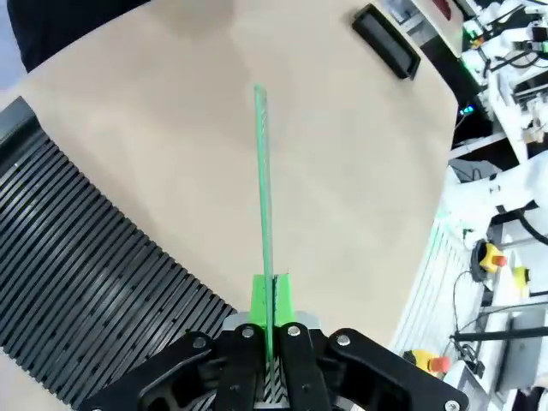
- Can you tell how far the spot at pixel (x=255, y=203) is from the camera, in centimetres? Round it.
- Close to 35 centimetres.
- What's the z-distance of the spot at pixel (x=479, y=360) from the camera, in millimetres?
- 718 millimetres, roughly.
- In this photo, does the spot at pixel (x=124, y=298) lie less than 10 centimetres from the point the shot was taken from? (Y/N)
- N
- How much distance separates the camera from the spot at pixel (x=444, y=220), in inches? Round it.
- 31 inches from the camera.
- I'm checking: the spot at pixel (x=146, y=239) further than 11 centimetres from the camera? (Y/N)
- Y
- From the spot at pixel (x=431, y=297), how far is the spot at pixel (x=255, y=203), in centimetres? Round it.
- roughly 62 centimetres
